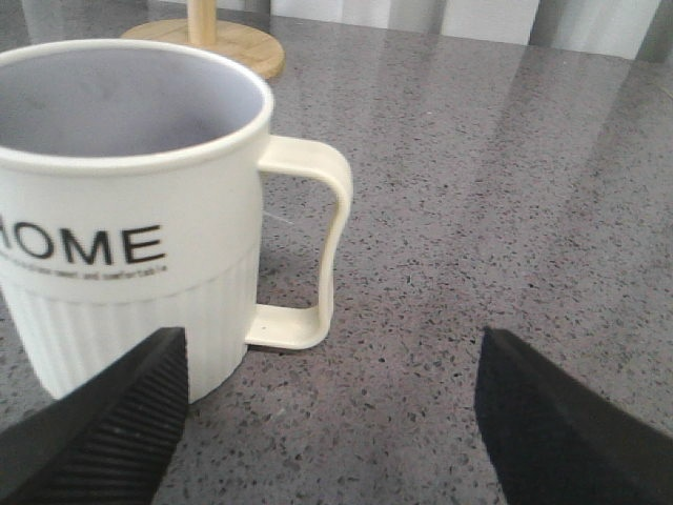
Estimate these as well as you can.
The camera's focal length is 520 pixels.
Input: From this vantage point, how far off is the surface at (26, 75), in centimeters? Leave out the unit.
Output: 15.6
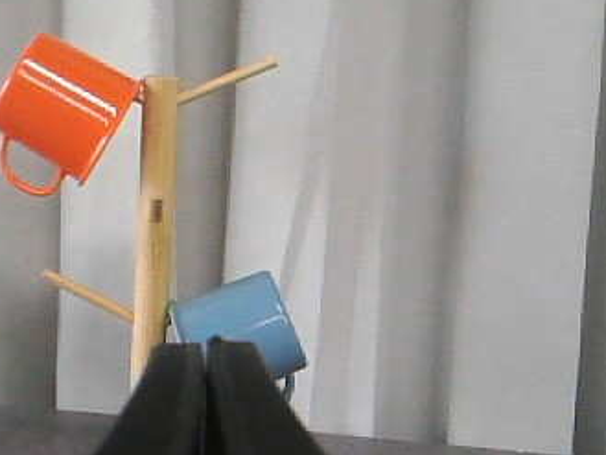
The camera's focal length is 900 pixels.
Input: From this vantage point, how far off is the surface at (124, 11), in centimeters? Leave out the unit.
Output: 63.5
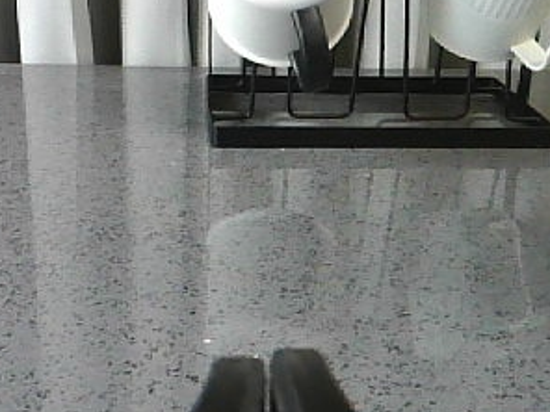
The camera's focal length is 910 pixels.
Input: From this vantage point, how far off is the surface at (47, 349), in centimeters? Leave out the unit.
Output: 35.3
